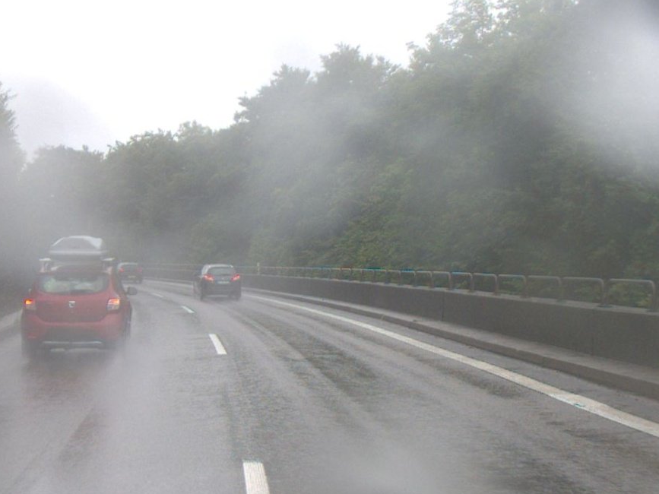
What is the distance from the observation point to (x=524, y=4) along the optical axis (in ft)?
168

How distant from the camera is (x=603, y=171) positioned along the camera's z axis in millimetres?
34641

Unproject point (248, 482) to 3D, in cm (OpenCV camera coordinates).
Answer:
(-58, 160, 876)

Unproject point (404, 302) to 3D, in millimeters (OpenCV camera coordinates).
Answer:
(2077, 1501, 34732)

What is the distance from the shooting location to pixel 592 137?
3487 centimetres

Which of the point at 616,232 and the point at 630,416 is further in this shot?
the point at 616,232

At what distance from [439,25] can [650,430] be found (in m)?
42.3

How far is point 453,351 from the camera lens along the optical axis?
21731 mm

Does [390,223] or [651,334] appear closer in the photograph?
[651,334]

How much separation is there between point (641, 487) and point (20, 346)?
1161 cm

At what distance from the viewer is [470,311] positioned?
2702cm

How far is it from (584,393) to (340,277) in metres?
58.1

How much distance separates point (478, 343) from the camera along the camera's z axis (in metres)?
23.3

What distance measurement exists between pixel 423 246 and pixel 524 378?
33.3 meters

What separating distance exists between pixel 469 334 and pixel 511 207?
1851 cm

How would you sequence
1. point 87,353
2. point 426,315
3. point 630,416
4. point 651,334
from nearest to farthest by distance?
point 630,416, point 651,334, point 87,353, point 426,315

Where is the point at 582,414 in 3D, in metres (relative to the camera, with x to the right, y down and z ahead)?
(2.63, 1.67, 13.14)

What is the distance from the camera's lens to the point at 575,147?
123 ft

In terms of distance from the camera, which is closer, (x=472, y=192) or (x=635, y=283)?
(x=635, y=283)

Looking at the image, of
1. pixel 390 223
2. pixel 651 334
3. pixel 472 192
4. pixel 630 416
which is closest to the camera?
pixel 630 416

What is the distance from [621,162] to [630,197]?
0.96m

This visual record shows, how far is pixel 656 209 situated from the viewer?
34.0m

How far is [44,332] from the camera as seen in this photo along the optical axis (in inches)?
724
